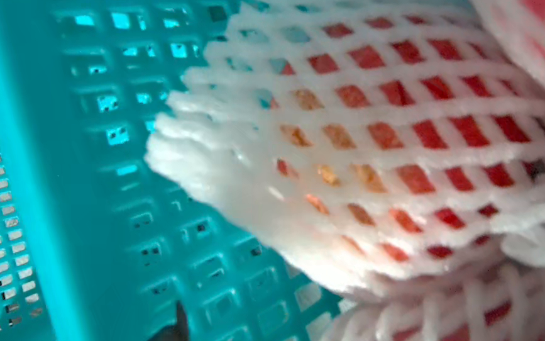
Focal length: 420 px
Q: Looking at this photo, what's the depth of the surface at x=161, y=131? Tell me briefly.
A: Roughly 12.2 centimeters from the viewpoint.
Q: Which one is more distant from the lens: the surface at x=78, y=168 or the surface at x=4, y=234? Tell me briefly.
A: The farther one is the surface at x=4, y=234.
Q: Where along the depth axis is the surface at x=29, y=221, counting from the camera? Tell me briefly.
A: Close to 14.5 centimeters.
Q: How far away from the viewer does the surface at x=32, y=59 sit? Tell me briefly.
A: 14.7 centimeters from the camera.
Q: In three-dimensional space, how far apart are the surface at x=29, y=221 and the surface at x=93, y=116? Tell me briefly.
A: I'd say 3.4 centimeters.
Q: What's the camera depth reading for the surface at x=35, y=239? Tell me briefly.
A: That's 14.4 centimeters.
